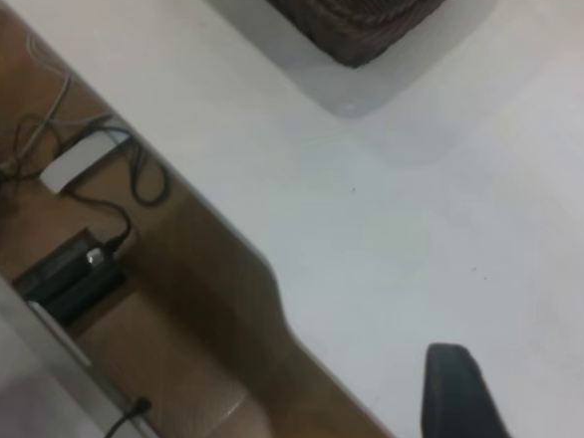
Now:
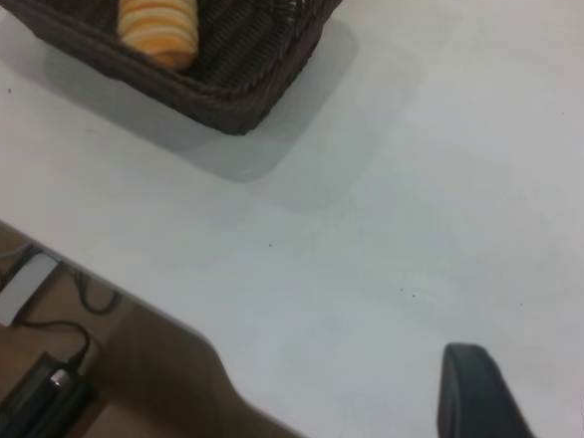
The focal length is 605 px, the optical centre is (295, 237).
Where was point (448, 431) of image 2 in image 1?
on the gripper
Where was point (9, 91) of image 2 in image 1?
out of view
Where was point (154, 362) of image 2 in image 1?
[186, 266]
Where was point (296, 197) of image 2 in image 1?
[392, 146]
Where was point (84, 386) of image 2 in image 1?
[115, 270]
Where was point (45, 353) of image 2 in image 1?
[86, 229]
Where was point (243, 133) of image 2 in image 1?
[354, 66]
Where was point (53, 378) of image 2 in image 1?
[88, 255]
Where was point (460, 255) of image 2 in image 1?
[547, 250]
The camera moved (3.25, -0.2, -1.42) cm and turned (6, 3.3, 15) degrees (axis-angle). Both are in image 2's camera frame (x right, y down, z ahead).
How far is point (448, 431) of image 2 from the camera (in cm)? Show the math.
Same point in image 1: it moves with the camera, so can't triangulate
Depth ~ 11.5 cm
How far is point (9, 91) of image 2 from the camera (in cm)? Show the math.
Same point in image 1: out of view, so can't triangulate
Depth ~ 52.9 cm
